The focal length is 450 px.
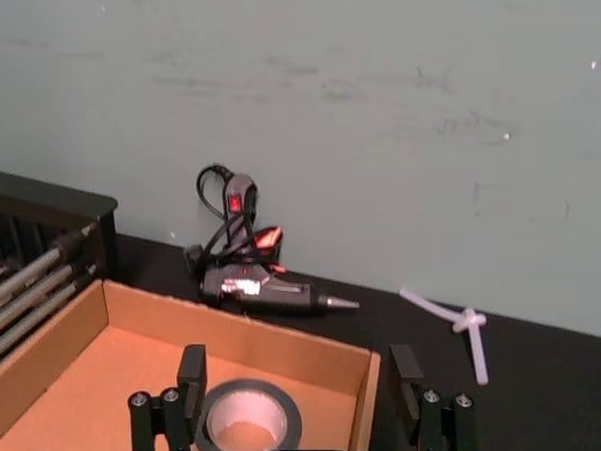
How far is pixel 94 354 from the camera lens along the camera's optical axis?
0.305 meters

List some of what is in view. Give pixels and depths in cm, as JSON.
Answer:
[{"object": "grey roll", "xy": [247, 420], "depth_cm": 26.9}]

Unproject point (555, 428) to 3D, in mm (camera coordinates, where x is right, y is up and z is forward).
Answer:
(161, -128, 290)

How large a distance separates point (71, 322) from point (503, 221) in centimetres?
31.3

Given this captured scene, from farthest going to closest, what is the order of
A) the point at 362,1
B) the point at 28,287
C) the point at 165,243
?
1. the point at 165,243
2. the point at 362,1
3. the point at 28,287

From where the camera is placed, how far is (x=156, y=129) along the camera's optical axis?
0.383 metres

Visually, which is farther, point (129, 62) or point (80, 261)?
point (129, 62)

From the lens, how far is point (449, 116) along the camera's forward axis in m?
0.316

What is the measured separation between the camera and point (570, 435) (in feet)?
0.937

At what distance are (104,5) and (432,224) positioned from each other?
31.0 cm

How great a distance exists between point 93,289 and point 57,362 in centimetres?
5.1

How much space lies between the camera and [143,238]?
0.445 m

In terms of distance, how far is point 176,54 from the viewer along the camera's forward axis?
0.346 m

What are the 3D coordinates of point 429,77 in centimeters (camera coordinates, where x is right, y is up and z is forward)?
(8.7, 10.1, 30.7)

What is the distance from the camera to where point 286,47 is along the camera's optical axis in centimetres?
32.2

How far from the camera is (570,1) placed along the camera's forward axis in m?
0.269

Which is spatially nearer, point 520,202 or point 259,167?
point 520,202

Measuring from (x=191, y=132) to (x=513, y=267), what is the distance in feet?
0.922
